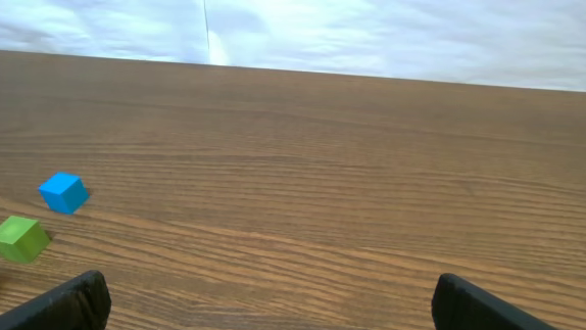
<question>What is the distance that the fingertips are from the small matte blue cube located at column 63, row 192? Reply in plain English.</question>
<answer>Straight-line range from the fingertips to the small matte blue cube located at column 63, row 192: 0.277m.</answer>
<question>Work out how far left or right the green cube located at column 18, row 239 is from the claw. Reply in plain English.</question>
<answer>The left-right offset of the green cube located at column 18, row 239 with respect to the end effector is 0.198m left.</answer>
<question>From where this photo was taken, how far away is the green cube located at column 18, row 239? Reply in plain English.</question>
<answer>Along the camera's viewing axis, the green cube located at column 18, row 239 is 0.260m out.</answer>
